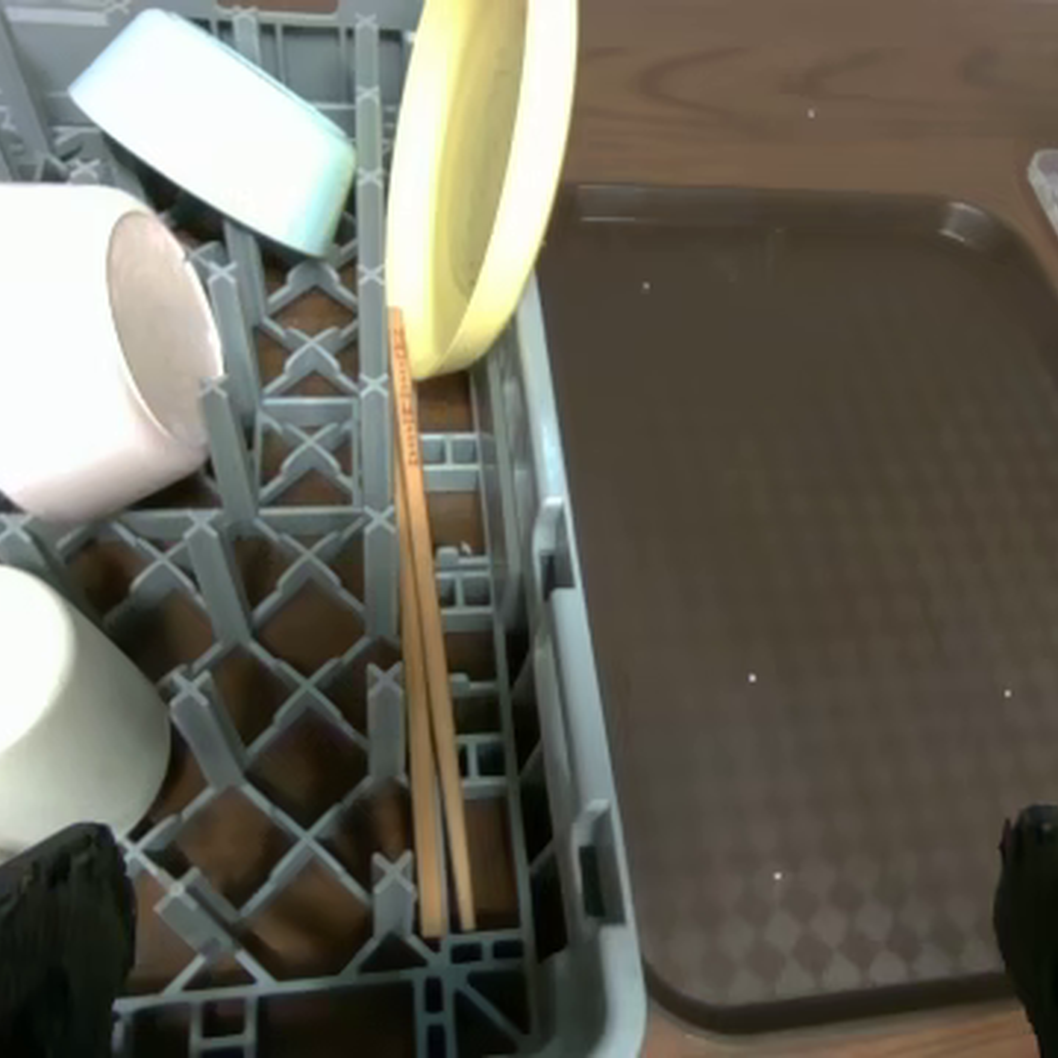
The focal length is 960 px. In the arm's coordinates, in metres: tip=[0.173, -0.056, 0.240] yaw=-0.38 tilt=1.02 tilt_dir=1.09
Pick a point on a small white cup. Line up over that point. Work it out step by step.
Small white cup: at (1, 718)
Spot straight below the gripper: (421, 1044)
Offset right in the image: about -0.115 m
Offset up in the image: about 0.063 m
Image right, in the arm's axes = (cos(yaw), sin(yaw)) = (cos(-0.38), sin(-0.38)) = (0.929, -0.371)
Image up, in the arm's axes = (-sin(yaw), cos(yaw)) = (0.371, 0.929)
Move = offset right * image right + offset up * image up = -0.115 * (0.929, -0.371) + 0.063 * (0.371, 0.929) = (-0.083, 0.101) m
Target = tip + move = (0.173, -0.056) + (-0.083, 0.101) = (0.090, 0.045) m
Length of the move = sqrt((-0.083)^2 + 0.101^2) = 0.131 m
Lined up before the move (within 0.02 m)? 0.131 >= 0.02, so no
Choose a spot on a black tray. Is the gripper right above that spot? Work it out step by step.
Black tray: at (915, 648)
Spot straight below the gripper: (421, 1044)
Offset right in the image: about 0.196 m
Offset up in the image: about 0.151 m
Image right, in the arm's axes = (cos(yaw), sin(yaw)) = (cos(-0.38), sin(-0.38)) = (0.929, -0.371)
Image up, in the arm's axes = (-sin(yaw), cos(yaw)) = (0.371, 0.929)
Move = offset right * image right + offset up * image up = 0.196 * (0.929, -0.371) + 0.151 * (0.371, 0.929) = (0.238, 0.068) m
Target = tip + move = (0.173, -0.056) + (0.238, 0.068) = (0.411, 0.012) m
Length of the move = sqrt(0.238^2 + 0.068^2) = 0.248 m
Lined up (within 0.02 m)? 0.248 >= 0.02, so no
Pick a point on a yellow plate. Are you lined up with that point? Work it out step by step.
Yellow plate: at (486, 113)
Spot straight below the gripper: (421, 1044)
Offset right in the image: about -0.004 m
Offset up in the image: about 0.344 m
Image right, in the arm's axes = (cos(yaw), sin(yaw)) = (cos(-0.38), sin(-0.38)) = (0.929, -0.371)
Image up, in the arm's axes = (-sin(yaw), cos(yaw)) = (0.371, 0.929)
Move = offset right * image right + offset up * image up = -0.004 * (0.929, -0.371) + 0.344 * (0.371, 0.929) = (0.124, 0.321) m
Target = tip + move = (0.173, -0.056) + (0.124, 0.321) = (0.297, 0.265) m
Length of the move = sqrt(0.124^2 + 0.321^2) = 0.344 m
Lined up (within 0.02 m)? 0.344 >= 0.02, so no
